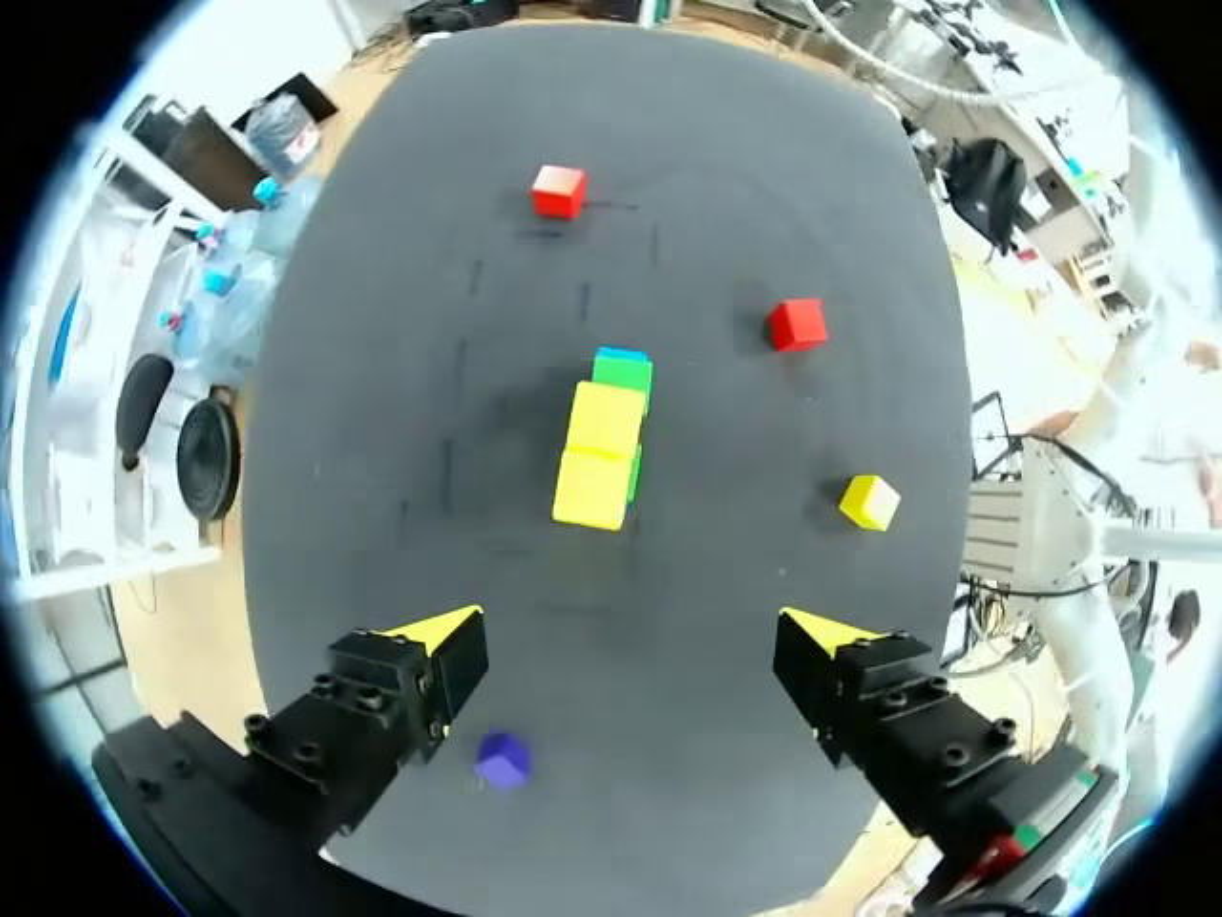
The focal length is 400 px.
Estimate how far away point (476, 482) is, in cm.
25.5
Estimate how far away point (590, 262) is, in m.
0.267
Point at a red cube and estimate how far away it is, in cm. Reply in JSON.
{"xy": [558, 190], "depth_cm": 23.5}
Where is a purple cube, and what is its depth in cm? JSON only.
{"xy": [503, 763], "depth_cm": 22.0}
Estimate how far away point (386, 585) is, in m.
0.246
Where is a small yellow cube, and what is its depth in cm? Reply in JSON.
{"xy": [604, 421], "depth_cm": 17.6}
